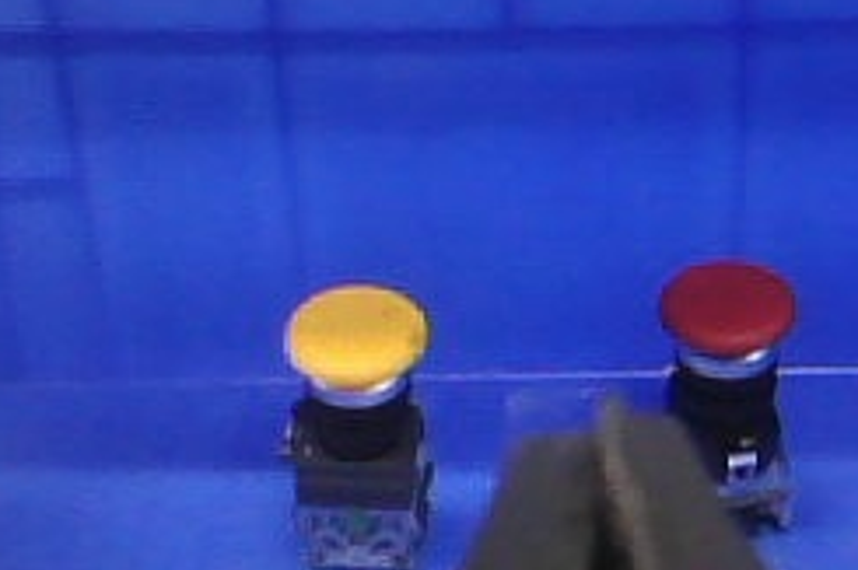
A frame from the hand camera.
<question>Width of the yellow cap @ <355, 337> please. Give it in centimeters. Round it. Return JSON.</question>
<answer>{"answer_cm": 4}</answer>
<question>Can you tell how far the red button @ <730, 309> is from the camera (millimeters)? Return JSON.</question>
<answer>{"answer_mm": 474}</answer>
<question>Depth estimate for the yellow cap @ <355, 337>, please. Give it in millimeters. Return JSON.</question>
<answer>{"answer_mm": 464}</answer>
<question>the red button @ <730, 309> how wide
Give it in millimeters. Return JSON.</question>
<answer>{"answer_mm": 37}</answer>
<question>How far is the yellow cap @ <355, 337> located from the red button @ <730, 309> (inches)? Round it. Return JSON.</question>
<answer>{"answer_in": 4}</answer>
